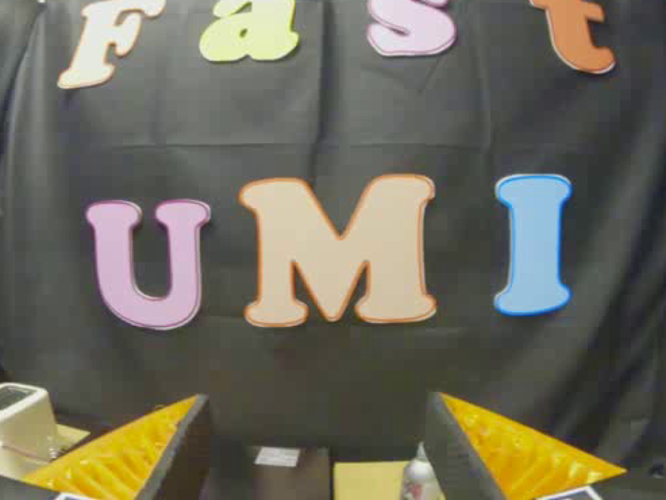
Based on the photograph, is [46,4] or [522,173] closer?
[522,173]

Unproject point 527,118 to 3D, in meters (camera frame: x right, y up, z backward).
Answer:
(0.399, 0.303, -0.803)

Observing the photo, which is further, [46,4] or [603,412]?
[46,4]

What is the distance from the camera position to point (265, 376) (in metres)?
0.86

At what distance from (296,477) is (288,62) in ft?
2.85

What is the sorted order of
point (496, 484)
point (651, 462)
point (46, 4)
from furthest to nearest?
point (46, 4) → point (651, 462) → point (496, 484)

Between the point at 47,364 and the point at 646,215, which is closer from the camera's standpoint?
the point at 646,215

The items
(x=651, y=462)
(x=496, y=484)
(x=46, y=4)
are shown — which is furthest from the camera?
(x=46, y=4)

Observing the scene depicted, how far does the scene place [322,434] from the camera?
2.796 feet

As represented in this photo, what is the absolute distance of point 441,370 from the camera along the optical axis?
32.70 inches

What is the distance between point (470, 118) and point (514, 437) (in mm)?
824

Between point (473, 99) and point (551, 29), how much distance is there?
0.31 m

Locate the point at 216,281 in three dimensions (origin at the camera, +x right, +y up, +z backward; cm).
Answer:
(-23.3, -7.5, -86.7)

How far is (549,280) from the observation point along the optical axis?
80.2 centimetres

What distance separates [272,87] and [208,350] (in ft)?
2.11

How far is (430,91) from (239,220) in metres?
0.49

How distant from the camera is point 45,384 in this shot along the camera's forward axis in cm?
91.3

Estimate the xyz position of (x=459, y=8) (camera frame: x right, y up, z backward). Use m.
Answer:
(0.285, 0.608, -0.814)

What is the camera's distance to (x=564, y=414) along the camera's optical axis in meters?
0.82

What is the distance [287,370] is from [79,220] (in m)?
0.61

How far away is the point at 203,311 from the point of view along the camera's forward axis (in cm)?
87.1

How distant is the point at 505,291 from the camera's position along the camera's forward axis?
2.663 feet

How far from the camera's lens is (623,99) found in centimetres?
77.6
